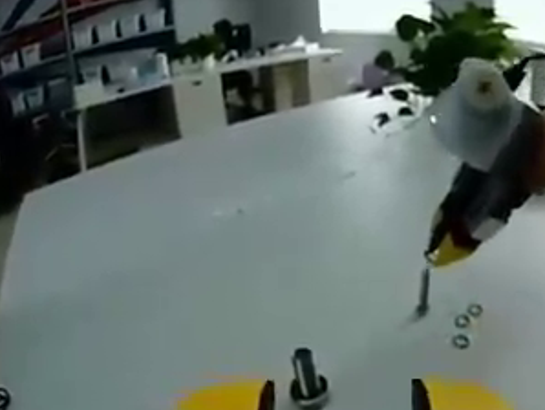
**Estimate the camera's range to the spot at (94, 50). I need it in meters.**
~4.91 m

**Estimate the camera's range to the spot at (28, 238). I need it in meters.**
~0.75 m

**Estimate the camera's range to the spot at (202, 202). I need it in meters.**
~0.77 m

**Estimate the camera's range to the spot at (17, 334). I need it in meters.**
~0.47 m

